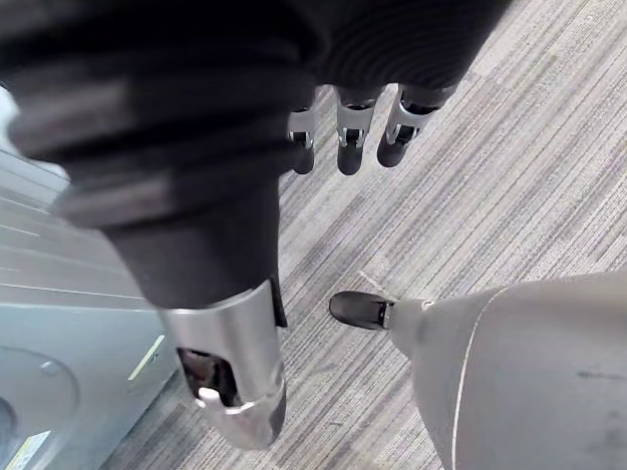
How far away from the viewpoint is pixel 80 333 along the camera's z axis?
36.1cm

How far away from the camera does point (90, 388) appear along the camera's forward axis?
1.405ft

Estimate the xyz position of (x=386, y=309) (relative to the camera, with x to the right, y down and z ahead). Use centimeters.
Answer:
(13.9, 14.1, 57.0)

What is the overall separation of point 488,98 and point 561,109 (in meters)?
0.134

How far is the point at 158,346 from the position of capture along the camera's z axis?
51.4cm

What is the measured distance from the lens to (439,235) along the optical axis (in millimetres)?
602

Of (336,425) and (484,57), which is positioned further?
(484,57)

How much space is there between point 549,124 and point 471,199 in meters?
0.211

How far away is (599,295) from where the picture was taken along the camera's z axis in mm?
85

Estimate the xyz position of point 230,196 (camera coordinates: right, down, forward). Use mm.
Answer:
(-13, -6, 48)

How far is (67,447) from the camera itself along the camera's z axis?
1.511 feet

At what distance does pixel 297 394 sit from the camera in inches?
23.00

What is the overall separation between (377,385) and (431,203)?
1.211 feet

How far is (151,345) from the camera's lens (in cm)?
49.6

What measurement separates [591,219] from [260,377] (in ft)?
2.302

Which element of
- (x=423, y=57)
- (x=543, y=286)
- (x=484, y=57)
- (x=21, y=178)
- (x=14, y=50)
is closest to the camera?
(x=14, y=50)

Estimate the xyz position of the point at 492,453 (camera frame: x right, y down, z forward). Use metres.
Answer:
(0.078, 0.096, 0.130)

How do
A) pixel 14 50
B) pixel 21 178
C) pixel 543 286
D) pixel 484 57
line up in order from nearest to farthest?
1. pixel 14 50
2. pixel 543 286
3. pixel 21 178
4. pixel 484 57

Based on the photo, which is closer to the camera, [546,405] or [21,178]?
[546,405]

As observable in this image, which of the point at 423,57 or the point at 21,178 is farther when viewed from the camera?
the point at 21,178

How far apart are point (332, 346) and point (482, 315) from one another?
0.512 metres

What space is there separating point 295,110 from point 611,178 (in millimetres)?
746

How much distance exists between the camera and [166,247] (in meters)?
0.048
